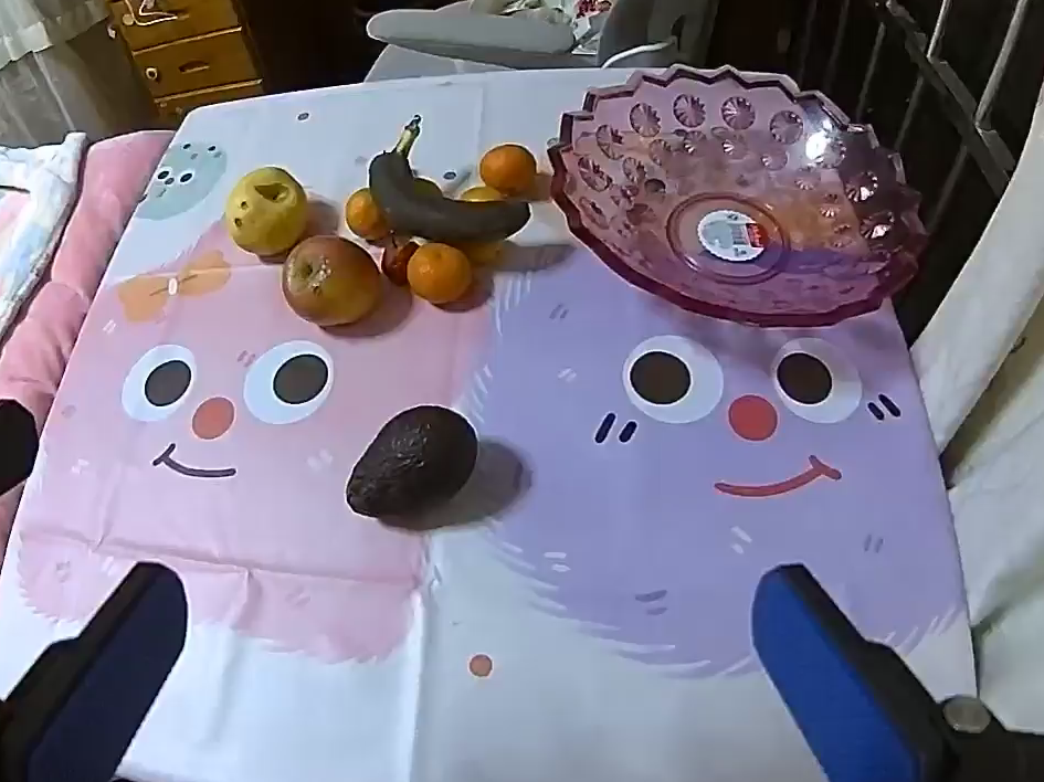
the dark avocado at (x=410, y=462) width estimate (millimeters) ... 55
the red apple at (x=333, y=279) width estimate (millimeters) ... 71
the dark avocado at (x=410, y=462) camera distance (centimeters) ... 36.5
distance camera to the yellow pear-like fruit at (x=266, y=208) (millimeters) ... 495
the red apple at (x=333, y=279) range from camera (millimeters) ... 446
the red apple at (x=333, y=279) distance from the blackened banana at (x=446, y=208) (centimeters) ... 9.3
